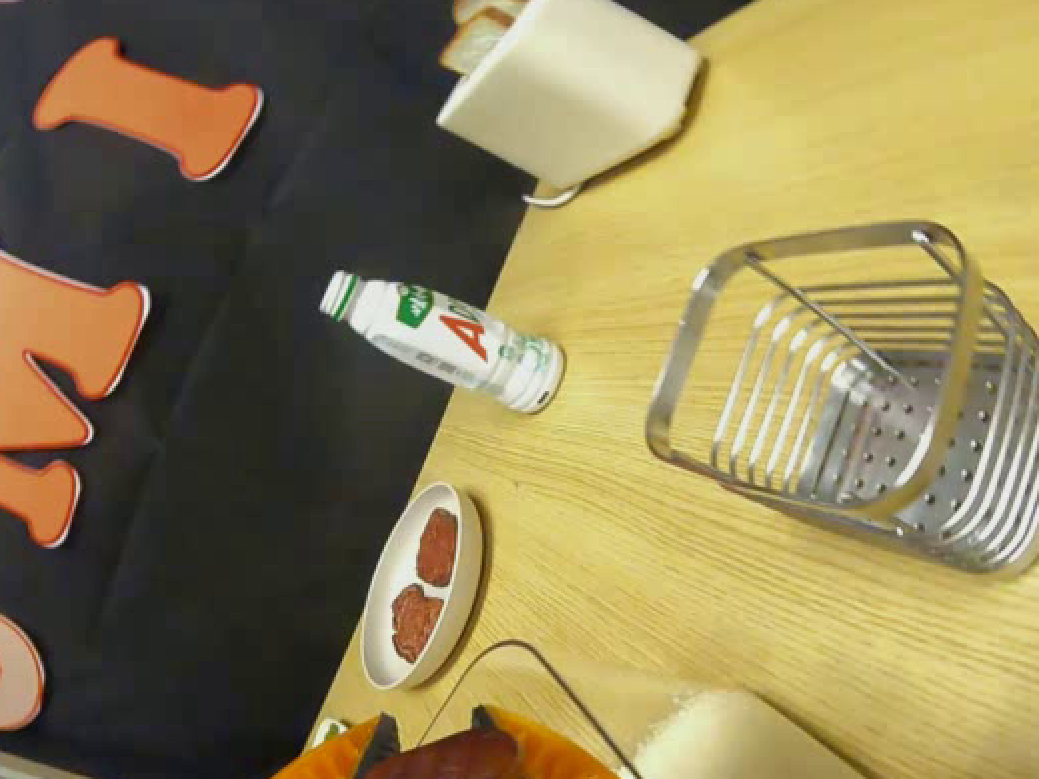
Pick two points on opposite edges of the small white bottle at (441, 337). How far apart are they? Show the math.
Real size ≈ 18.3 cm
Edge pixels: (326, 288), (558, 387)
Size in pixels = √((558 − 326)² + (387 − 288)²) = 252 px
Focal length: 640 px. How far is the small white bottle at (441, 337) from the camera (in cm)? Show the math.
Distance from the camera = focal length × real size ÷ size in pixels = 640 × 18.3 ÷ 252 = 46.5 cm
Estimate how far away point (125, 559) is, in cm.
74.1
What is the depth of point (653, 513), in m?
0.320
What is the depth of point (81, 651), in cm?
74.4
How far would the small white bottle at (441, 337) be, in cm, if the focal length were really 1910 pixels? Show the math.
Distance from the camera = focal length × real size ÷ size in pixels = 1910 × 18.3 ÷ 252 = 138.7 cm
